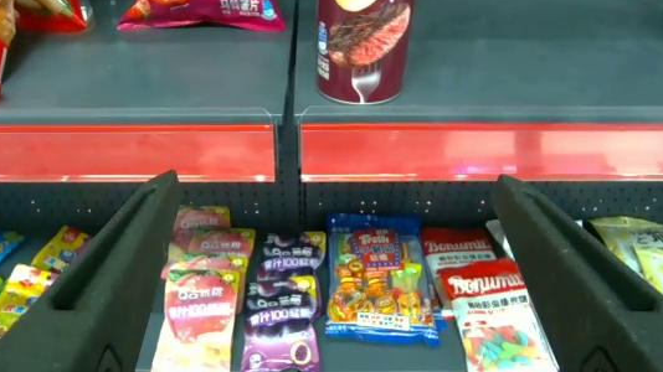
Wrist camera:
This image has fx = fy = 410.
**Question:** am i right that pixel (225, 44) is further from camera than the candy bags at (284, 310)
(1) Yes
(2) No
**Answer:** 2

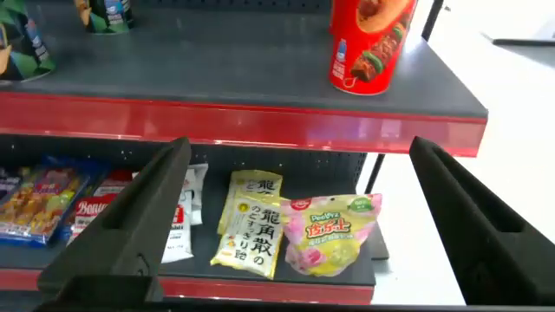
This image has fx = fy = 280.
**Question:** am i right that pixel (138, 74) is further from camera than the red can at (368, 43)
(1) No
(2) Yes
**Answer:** 2

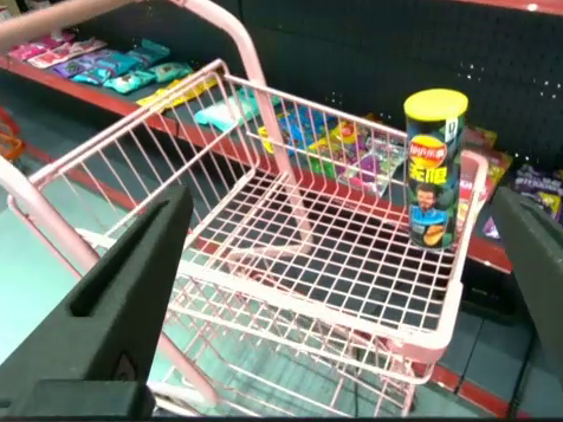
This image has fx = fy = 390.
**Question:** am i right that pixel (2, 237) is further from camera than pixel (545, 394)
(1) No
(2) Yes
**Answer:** 2

